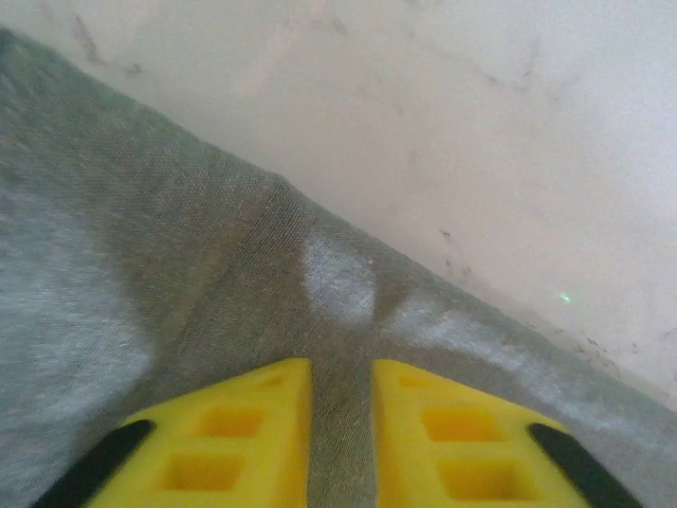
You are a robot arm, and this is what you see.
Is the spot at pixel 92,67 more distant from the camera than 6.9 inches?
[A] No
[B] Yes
A
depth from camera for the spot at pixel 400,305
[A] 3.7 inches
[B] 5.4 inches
A
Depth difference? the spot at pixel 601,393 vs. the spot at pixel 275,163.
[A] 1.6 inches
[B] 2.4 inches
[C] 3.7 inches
A
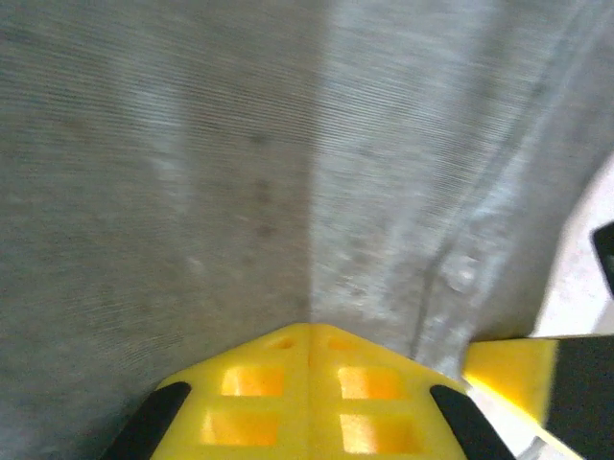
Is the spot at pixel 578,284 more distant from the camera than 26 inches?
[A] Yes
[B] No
B
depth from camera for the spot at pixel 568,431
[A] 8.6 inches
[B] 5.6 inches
B
